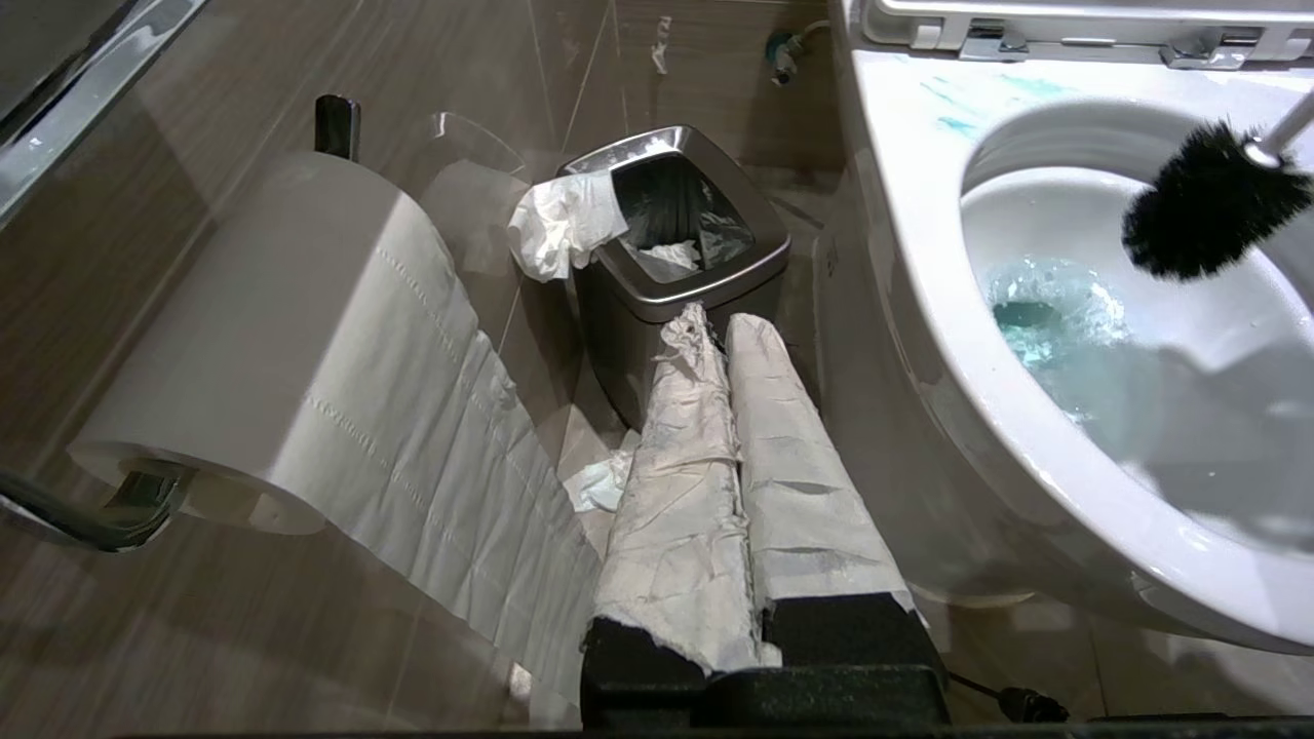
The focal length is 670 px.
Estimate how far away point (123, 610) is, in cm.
23.6
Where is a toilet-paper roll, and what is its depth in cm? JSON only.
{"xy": [312, 381], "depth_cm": 18.3}
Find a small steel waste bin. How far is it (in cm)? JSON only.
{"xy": [695, 208], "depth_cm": 73.1}
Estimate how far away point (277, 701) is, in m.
0.32
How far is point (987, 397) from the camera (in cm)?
38.8
